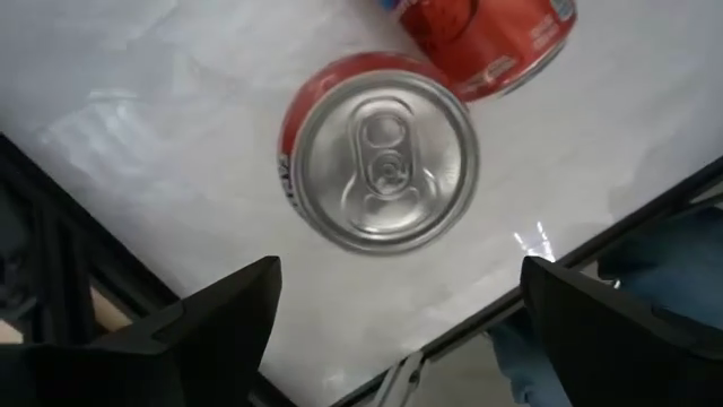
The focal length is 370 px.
Please tell me the depth of pixel (x=602, y=24) as seen from the camera. No need to be exact. Answer: 214 mm
i need the depth for pixel (x=613, y=217)
No need to be exact. Answer: 260 mm
what depth is pixel (x=133, y=317) at
No need to be exact. Answer: 222 mm
Check whether the distance from the camera to pixel (x=364, y=334) is below 110 mm. Reply YES or NO. Answer: NO
